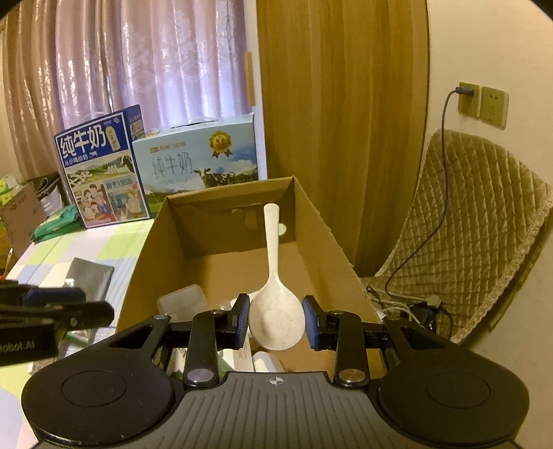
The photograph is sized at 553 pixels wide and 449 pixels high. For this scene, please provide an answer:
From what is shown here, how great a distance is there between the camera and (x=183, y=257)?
0.44 m

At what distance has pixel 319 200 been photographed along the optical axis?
0.77 m

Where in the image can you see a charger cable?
[445,196]

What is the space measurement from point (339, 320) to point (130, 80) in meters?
1.63

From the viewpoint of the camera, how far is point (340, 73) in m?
0.56

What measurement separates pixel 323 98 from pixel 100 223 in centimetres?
67.9

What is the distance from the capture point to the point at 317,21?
473 mm

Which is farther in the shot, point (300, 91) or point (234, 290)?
point (300, 91)

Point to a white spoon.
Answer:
(273,262)

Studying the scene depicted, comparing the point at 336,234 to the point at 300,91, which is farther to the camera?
the point at 336,234

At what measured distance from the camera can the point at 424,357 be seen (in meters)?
0.06

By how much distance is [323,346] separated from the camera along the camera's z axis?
9.8cm

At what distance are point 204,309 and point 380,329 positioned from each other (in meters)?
0.23

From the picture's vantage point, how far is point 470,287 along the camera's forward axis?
467mm

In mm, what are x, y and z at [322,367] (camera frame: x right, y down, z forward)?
(56, 153, 278)

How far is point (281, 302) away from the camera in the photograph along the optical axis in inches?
5.37

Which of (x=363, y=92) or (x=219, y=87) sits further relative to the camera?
(x=219, y=87)

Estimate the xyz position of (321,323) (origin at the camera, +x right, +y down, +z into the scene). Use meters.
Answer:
(0.018, 0.034, 0.100)

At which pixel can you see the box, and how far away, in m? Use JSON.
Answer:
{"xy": [235, 232], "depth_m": 0.444}
